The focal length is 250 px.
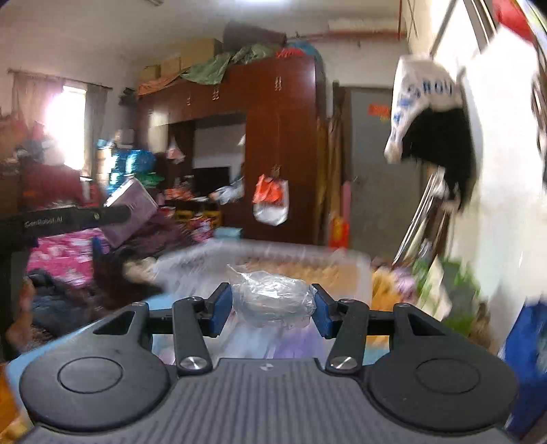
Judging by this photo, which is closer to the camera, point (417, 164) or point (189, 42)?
point (417, 164)

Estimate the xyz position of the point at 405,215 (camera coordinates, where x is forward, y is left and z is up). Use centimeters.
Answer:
(243.4, -142.8, 12.9)

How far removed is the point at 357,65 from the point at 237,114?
1598mm

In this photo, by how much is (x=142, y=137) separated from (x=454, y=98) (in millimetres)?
3700

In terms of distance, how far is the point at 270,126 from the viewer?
8.197ft

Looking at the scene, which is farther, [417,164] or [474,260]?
[417,164]

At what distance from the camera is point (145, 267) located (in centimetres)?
101.8

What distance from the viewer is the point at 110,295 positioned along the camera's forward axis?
883 millimetres

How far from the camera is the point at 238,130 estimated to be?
3.100 meters

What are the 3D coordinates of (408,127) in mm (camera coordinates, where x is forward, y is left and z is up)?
(984, -635, 464)

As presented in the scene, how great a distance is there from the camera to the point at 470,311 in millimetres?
555

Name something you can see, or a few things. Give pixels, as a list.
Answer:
- crumpled clear plastic bag (272, 297)
- clear plastic storage bin (260, 251)

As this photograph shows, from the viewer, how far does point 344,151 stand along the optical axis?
2.651m

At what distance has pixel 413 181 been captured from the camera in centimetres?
235.9

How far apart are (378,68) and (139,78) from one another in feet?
11.409

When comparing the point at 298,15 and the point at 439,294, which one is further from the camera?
the point at 298,15

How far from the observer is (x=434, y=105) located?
990mm

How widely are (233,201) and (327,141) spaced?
1224 mm
